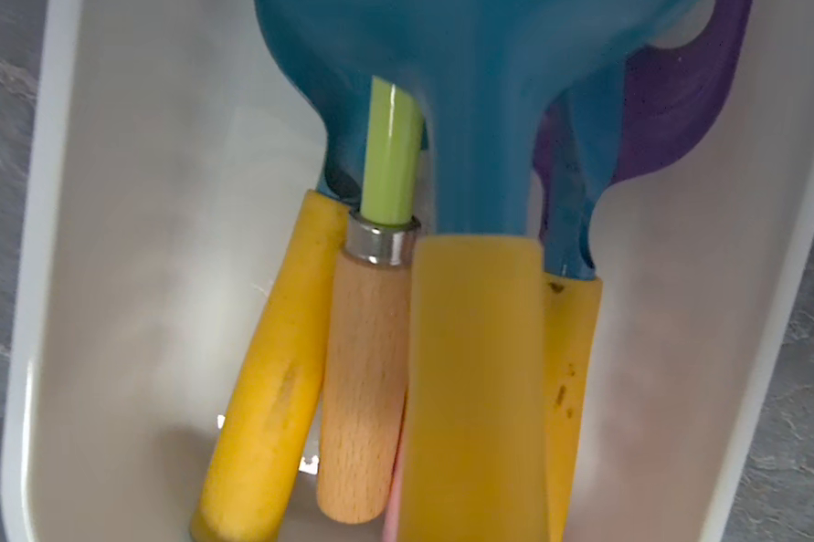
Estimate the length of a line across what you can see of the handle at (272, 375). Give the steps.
Actual span ≈ 2.4 cm
Endpoints: (242, 366), (321, 390)
Span in the image = √((321 − 242)² + (390 − 366)²) = 83 px
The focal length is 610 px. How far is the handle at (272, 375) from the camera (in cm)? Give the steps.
Distance from the camera = focal length × actual span / span in the image = 610 × 2.4 / 83 = 17.6 cm
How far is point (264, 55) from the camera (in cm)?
17.5
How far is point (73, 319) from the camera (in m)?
0.132
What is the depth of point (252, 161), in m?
0.178
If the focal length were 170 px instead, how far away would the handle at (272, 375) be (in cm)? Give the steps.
Distance from the camera = focal length × actual span / span in the image = 170 × 2.4 / 83 = 4.9 cm
